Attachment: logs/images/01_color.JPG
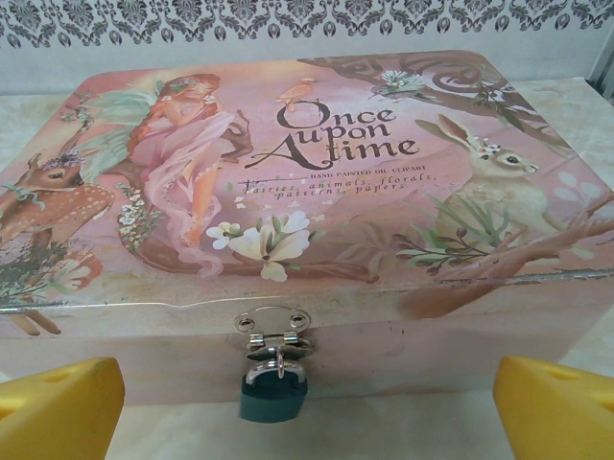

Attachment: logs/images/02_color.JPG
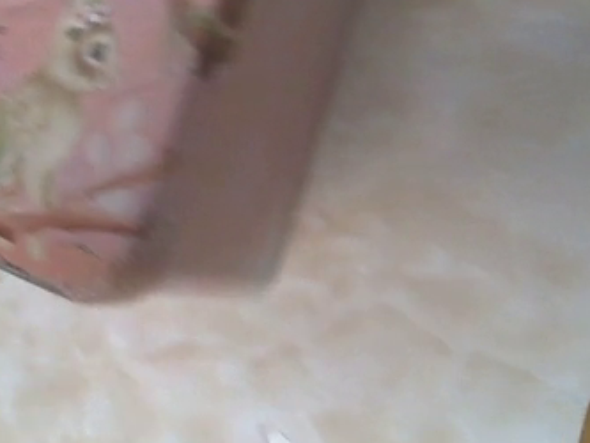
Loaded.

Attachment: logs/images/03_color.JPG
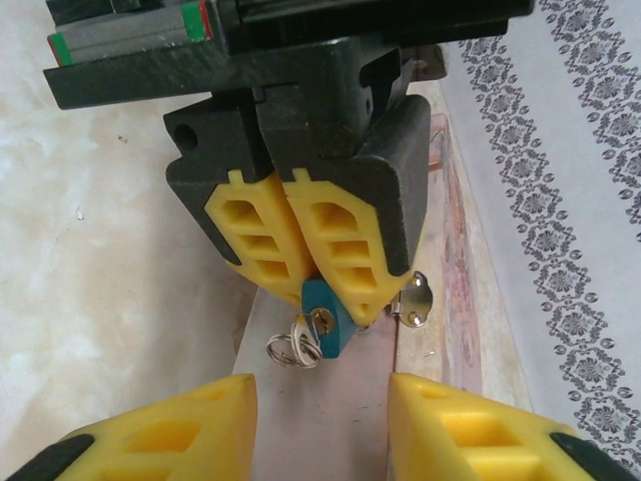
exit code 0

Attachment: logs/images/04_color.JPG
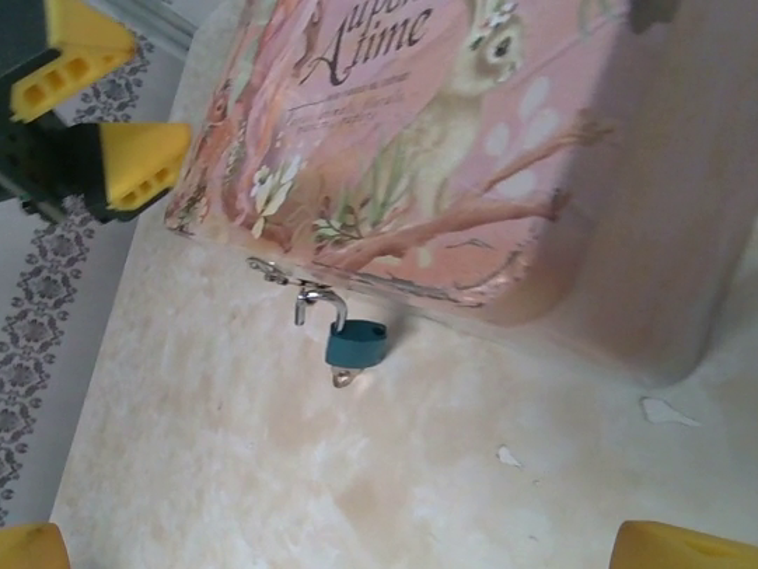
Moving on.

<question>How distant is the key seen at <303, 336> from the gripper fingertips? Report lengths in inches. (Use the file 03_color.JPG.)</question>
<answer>Distance is 1.1 inches.</answer>
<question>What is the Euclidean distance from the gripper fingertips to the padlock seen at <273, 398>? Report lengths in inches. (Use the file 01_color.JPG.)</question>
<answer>Roughly 2.0 inches.</answer>
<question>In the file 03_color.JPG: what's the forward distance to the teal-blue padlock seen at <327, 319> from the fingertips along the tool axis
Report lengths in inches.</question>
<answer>1.1 inches from the fingertips.</answer>
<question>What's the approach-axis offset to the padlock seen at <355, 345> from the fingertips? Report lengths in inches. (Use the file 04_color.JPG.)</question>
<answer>The padlock seen at <355, 345>: 5.7 inches.</answer>
